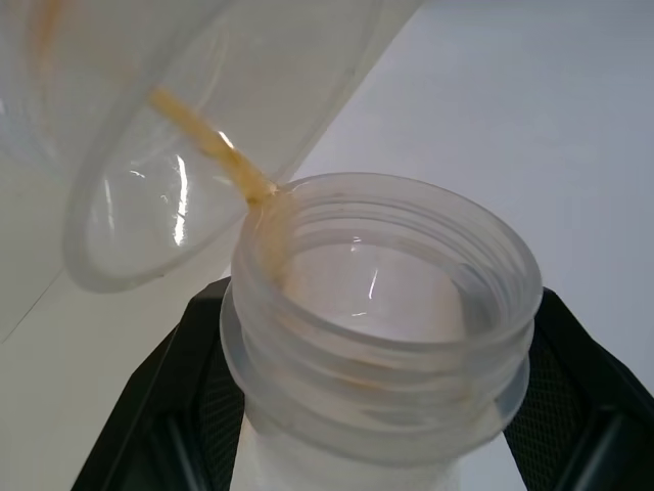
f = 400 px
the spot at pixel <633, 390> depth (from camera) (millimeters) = 64
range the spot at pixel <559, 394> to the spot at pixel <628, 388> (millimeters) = 10
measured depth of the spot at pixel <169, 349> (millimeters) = 66
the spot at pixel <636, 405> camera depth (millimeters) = 62
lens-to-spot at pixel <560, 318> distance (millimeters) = 73
